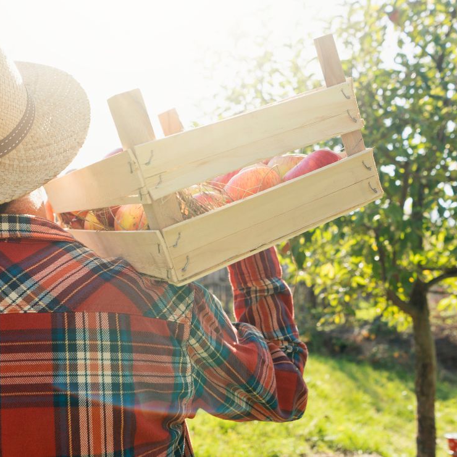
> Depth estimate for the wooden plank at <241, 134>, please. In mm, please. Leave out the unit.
1149
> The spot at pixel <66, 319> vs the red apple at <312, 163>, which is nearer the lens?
spot at pixel <66, 319>
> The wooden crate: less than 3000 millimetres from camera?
Yes
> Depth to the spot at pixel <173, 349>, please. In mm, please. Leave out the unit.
1112
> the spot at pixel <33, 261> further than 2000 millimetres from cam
No
